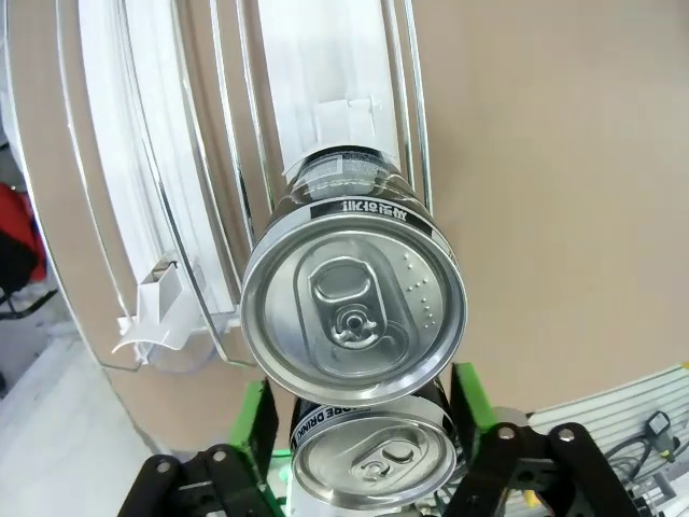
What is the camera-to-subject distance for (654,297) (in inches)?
10.46

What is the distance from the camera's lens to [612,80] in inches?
7.51

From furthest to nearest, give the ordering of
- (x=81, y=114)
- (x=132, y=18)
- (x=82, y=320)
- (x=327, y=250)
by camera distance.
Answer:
(x=82, y=320), (x=81, y=114), (x=132, y=18), (x=327, y=250)

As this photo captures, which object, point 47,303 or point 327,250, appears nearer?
point 327,250

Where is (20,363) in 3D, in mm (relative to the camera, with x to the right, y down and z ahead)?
(-1697, 435, 1442)

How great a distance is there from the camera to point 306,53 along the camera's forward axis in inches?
7.21

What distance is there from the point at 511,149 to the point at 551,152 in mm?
29

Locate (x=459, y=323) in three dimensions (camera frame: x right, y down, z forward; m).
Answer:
(0.025, 0.011, 0.090)

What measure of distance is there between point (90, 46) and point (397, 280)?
0.238 m

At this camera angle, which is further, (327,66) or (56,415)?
(56,415)

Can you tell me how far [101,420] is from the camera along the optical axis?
1299 mm

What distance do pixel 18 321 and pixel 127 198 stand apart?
5.993 ft

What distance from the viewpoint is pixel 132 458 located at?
142.6cm

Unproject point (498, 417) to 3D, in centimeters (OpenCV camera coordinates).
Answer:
(4.5, 4.3, 11.0)

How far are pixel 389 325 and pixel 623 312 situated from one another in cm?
28.4

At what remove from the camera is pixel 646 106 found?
19.7 cm

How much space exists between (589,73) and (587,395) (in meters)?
0.278

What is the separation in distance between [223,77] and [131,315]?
180 mm

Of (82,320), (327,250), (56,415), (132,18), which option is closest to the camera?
(327,250)

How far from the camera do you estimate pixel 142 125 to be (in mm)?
196

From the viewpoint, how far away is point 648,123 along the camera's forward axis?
202mm

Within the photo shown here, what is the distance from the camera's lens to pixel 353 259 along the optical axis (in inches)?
3.34
